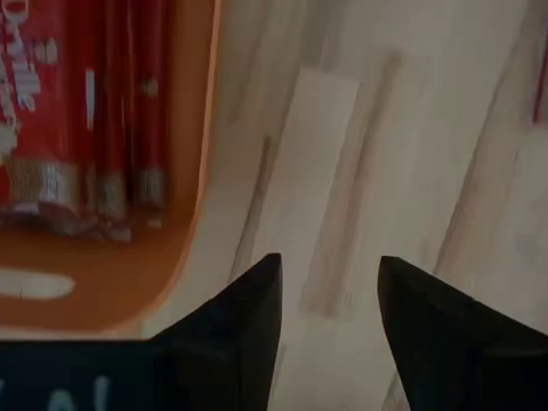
What is the true 3D distance from point (375, 74) to point (437, 319)? Answer in a sentence.
I get 212 mm.

Depth to point (437, 319), please. Tell me briefly.
67 mm from the camera.

Please identify which of point (304, 233) and point (55, 281) is nearest the camera. Answer in a sentence.
Point (55, 281) is the nearer one.

Now find how far point (422, 125) is from point (201, 47). Tell me briefly.
~157 mm

Calculate the distance from point (400, 53) to point (55, 281). Tell me briefly.
Close to 244 mm.

What's the depth of point (375, 74) in this frame? Tell me briefly.
Around 245 mm.

How far is point (201, 47) from where the picture was taken? Tell me briefly.
242 mm from the camera.

Tell me the distance between the camera and point (400, 53). Tell me briefly.
241 mm, roughly.

